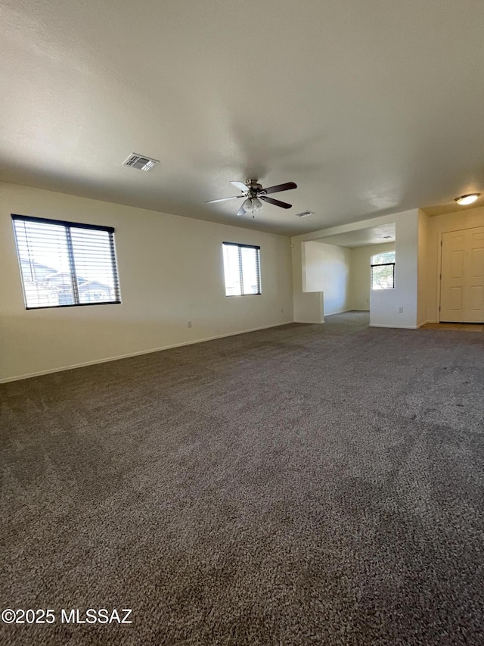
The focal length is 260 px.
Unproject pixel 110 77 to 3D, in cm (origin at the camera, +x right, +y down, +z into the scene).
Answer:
(-95, -177, 186)

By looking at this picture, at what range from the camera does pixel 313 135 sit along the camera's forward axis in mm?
2646

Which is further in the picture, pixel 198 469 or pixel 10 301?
pixel 10 301

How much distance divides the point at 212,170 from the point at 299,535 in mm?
3644

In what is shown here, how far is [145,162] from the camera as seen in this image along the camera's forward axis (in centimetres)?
304

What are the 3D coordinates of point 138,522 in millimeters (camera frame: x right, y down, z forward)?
(-477, 920, 1193)

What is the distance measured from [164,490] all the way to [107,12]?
8.76 feet

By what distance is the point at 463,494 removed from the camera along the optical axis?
1.26 meters

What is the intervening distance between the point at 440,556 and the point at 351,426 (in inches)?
37.2

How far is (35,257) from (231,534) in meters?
4.23

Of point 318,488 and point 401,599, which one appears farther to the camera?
point 318,488

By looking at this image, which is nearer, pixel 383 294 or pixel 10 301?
pixel 10 301

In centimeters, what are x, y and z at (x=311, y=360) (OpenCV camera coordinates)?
(101, 53, 372)

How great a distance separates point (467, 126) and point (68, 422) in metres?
4.75

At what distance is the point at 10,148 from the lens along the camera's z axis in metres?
2.62

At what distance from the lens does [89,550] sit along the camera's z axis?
107cm

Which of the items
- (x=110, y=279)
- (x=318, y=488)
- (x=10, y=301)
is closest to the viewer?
(x=318, y=488)

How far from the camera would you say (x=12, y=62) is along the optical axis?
171 centimetres

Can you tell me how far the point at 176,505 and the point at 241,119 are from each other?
299 centimetres

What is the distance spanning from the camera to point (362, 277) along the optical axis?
1009 centimetres

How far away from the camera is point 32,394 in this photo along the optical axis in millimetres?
2941

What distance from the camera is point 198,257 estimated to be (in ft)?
18.1

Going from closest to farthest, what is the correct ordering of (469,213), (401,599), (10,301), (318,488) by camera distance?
1. (401,599)
2. (318,488)
3. (10,301)
4. (469,213)
